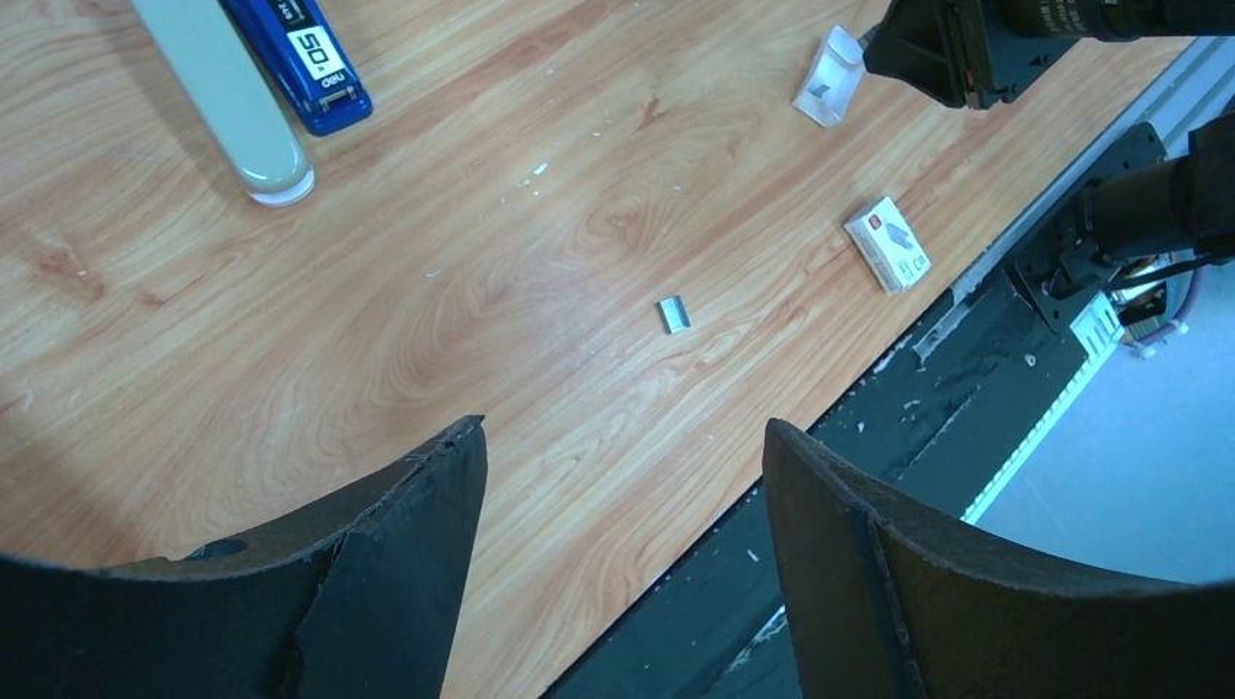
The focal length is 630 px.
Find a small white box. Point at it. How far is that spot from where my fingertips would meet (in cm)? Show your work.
Where the fingertips would meet: at (622, 429), depth ~ 14.9 cm
Small white box: at (881, 232), depth ~ 38.3 cm
Forward = object depth - fingertip depth = 38.3 - 14.9 = 23.4 cm
Right of the fingertips ~ 15.6 cm
Down from the fingertips ~ -9.3 cm
Total distance = sqrt(forward**2 + right**2 + down**2) = sqrt(23.4**2 + 15.6**2 + (-9.3)**2) = 29.6 cm
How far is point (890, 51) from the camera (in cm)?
32.1
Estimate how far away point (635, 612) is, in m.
0.335
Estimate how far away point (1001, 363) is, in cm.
43.1
